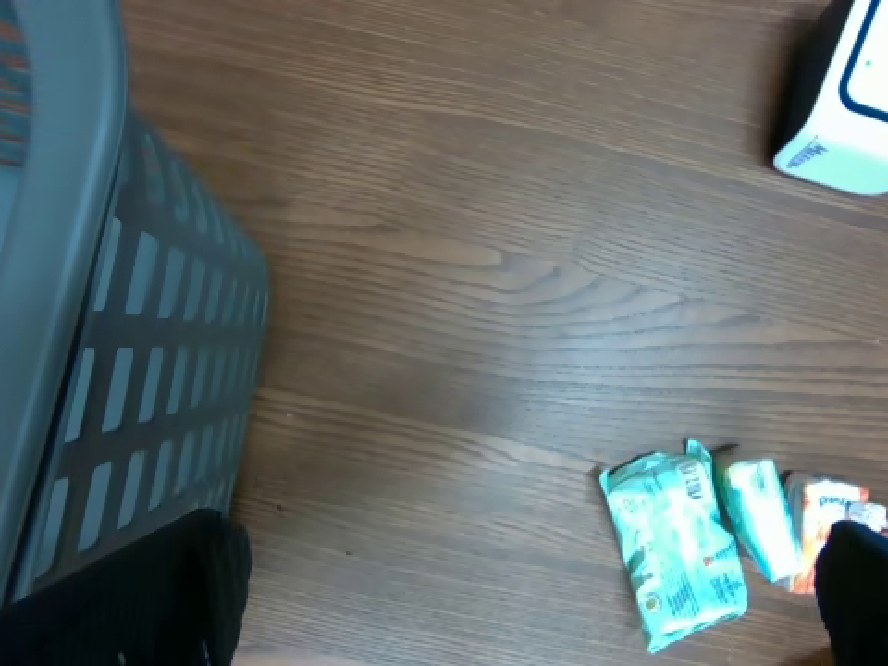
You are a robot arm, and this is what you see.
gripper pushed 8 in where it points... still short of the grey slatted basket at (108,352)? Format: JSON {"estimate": false}
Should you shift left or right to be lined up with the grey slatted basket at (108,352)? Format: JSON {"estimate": "left"}
